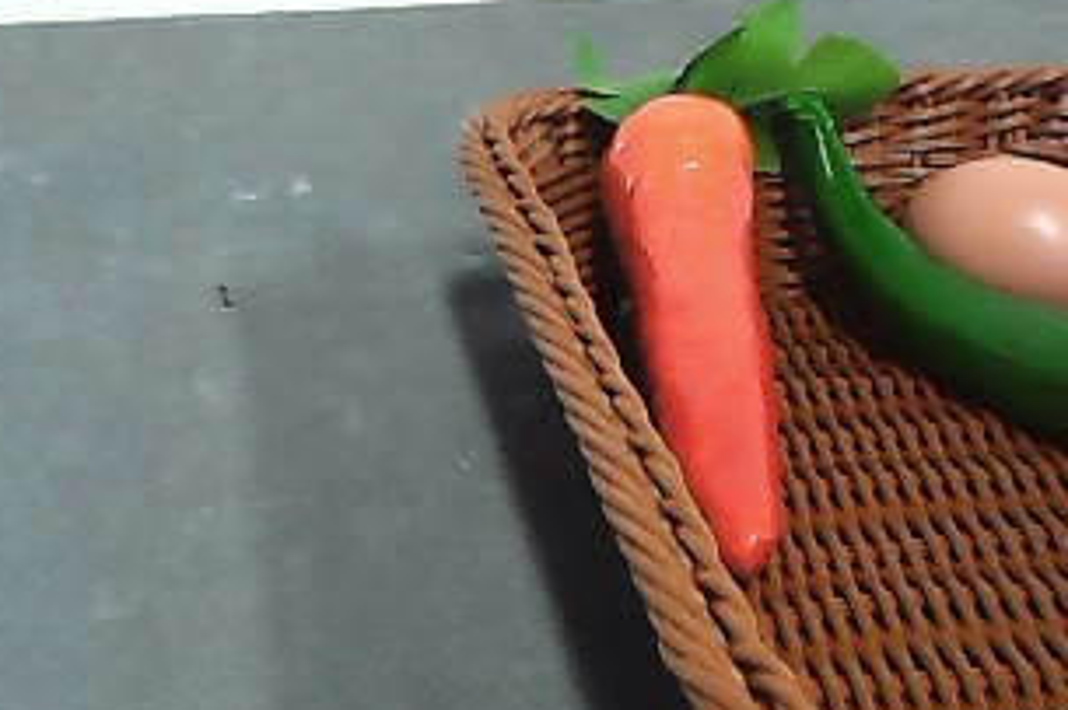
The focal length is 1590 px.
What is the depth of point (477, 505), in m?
0.384
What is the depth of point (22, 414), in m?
0.423
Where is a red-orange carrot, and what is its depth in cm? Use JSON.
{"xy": [674, 173], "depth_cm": 39.2}
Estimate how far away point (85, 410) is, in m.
0.425
